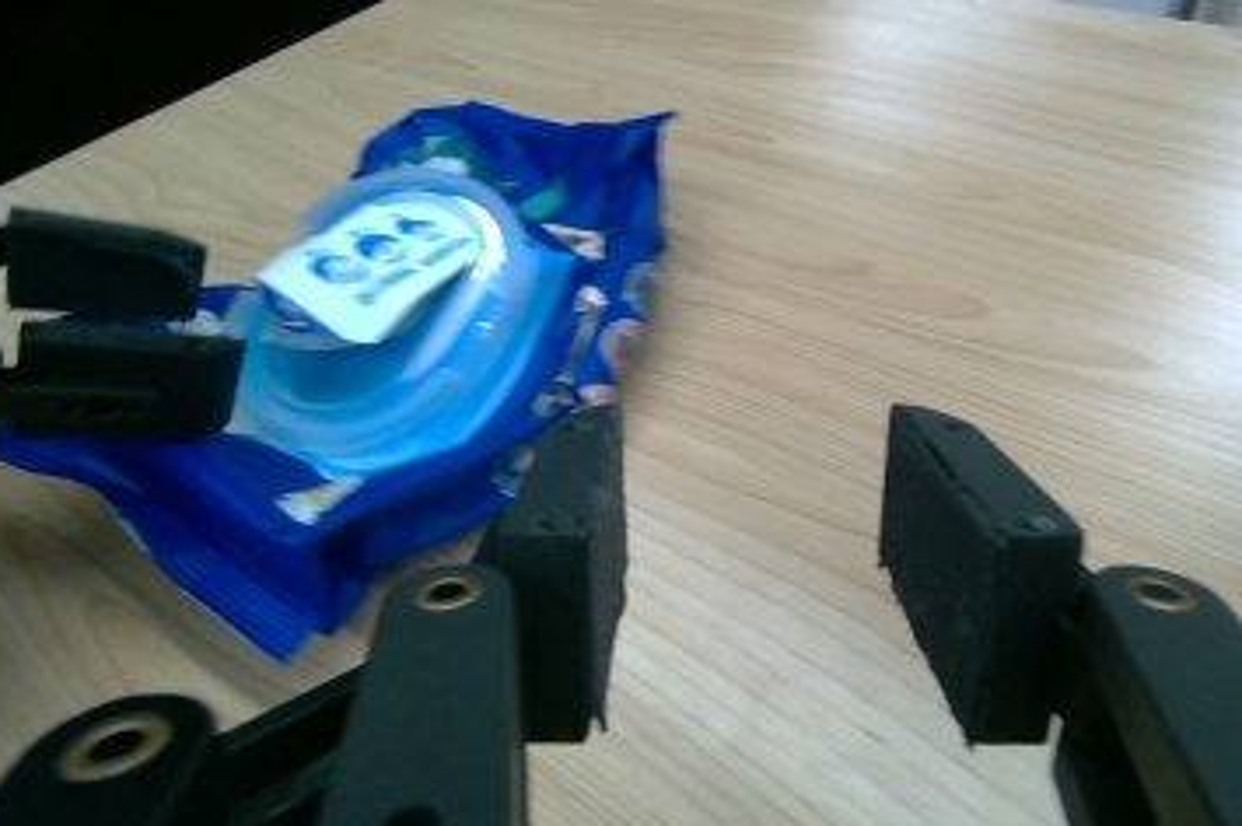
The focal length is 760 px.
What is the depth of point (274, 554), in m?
0.17
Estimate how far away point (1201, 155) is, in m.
0.29
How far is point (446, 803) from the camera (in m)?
0.05
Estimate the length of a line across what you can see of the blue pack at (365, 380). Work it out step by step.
True size ≈ 18.6 cm
Edges: (151, 556), (656, 144)
Size in the image = sqrt((656 - 151)^2 + (556 - 144)^2) = 652 px
